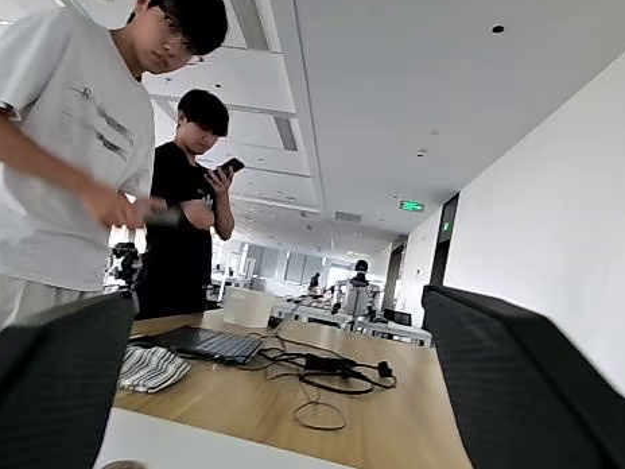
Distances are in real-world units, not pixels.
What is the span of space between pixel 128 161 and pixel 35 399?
1019 millimetres

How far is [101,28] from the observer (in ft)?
3.003

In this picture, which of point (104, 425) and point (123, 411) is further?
point (123, 411)

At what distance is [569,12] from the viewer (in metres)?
1.727

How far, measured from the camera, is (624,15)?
67.22 inches

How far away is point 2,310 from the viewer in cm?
79.8

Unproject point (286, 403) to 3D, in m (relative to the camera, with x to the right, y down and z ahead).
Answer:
(-0.043, 0.273, 0.648)

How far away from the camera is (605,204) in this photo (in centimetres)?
180.4

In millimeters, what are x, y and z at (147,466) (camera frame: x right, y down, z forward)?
(-143, 202, 343)

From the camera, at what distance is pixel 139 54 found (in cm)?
94.5

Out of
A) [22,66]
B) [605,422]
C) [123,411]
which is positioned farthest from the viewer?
[22,66]

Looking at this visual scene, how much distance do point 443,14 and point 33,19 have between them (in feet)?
5.210

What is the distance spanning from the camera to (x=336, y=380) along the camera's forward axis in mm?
844

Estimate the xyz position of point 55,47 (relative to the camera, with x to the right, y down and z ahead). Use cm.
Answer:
(-52.2, -37.9, 82.8)

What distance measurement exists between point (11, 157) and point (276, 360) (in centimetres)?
67.4

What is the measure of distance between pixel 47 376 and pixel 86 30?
1040 millimetres

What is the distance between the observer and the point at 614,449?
0.049 metres

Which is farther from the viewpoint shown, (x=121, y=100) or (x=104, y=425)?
(x=121, y=100)

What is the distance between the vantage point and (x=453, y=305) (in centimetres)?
8.5

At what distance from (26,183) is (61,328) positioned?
0.922 meters

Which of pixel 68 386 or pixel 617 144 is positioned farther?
pixel 617 144

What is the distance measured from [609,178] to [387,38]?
116.9cm

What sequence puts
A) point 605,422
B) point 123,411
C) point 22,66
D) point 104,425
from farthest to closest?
point 22,66
point 123,411
point 104,425
point 605,422
